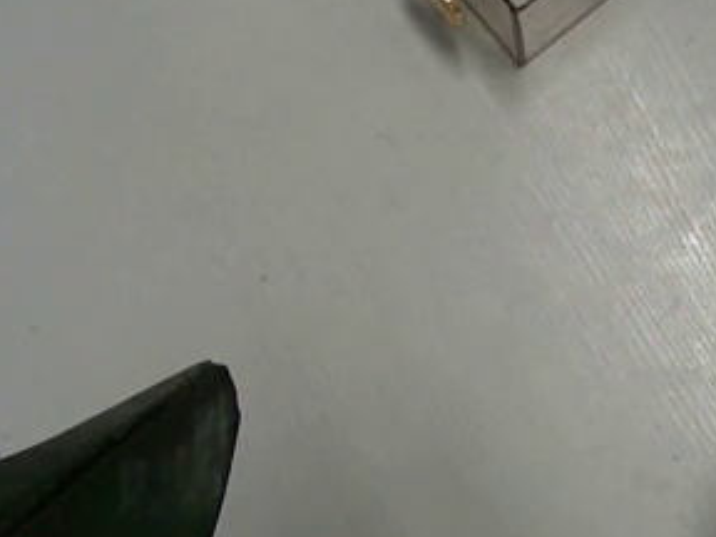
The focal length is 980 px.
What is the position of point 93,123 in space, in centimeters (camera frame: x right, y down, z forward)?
(-11.4, -6.4, 45.3)

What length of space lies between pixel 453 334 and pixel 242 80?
14.5 centimetres

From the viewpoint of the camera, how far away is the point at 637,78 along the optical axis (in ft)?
1.316

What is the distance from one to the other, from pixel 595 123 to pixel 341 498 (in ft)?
0.617

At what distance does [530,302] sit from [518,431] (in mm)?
53

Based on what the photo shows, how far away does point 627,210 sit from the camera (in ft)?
1.294

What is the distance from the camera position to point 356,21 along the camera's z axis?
433mm

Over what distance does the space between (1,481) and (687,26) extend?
365 mm

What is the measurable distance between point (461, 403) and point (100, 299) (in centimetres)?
16.1

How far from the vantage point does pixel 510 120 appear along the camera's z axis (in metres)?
0.411

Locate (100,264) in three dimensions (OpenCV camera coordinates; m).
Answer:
(-0.108, -0.002, 0.442)

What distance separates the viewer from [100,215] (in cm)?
44.5

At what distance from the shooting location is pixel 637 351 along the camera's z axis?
385 millimetres

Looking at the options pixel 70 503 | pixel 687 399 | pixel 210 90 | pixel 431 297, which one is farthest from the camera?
pixel 210 90

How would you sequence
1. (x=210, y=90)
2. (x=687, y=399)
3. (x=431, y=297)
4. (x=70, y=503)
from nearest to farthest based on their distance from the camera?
(x=70, y=503) < (x=687, y=399) < (x=431, y=297) < (x=210, y=90)

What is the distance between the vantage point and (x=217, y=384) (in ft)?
0.495

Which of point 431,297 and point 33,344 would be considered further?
point 33,344

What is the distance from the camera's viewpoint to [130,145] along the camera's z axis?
0.447 m

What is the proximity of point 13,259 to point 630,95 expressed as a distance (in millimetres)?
275

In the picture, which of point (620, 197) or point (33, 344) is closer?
point (620, 197)

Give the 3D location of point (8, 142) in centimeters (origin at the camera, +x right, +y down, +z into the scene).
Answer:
(-15.1, -5.5, 46.0)

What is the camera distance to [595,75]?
1.331ft
